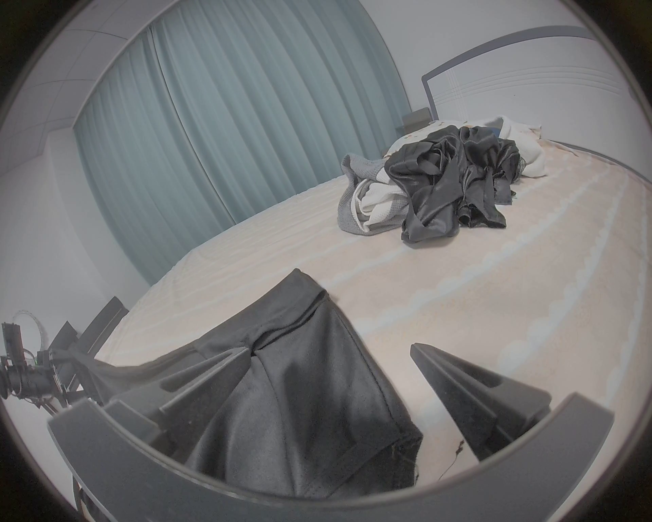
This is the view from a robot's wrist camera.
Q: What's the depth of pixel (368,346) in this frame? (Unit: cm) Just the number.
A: 12.2
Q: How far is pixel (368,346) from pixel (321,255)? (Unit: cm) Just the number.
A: 16.6
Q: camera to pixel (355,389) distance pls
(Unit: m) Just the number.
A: 0.093
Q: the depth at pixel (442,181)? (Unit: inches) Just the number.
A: 7.2
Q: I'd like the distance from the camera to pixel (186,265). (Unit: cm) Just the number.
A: 73.7
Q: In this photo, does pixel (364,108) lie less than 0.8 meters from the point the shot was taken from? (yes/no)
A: No.
